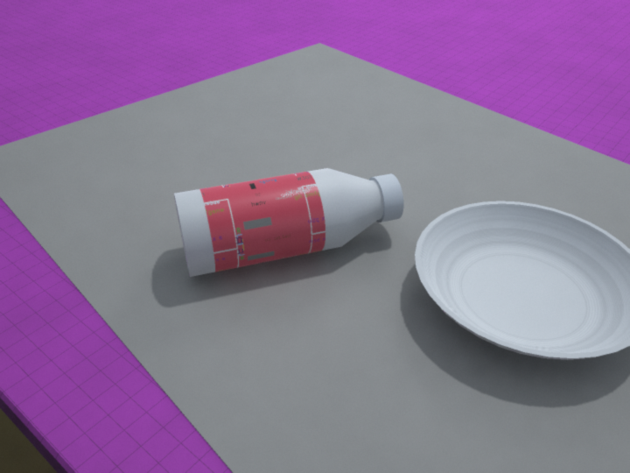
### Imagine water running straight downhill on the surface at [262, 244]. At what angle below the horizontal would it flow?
86°.

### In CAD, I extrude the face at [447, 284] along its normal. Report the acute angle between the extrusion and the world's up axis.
30°.

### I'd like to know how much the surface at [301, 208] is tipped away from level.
47°.

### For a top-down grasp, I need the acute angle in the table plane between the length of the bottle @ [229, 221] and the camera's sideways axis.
18°.

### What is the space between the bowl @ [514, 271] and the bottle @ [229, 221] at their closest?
0.020 m.

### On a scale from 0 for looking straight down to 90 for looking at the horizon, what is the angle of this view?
52°.

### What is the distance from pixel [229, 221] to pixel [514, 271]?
0.175 m.

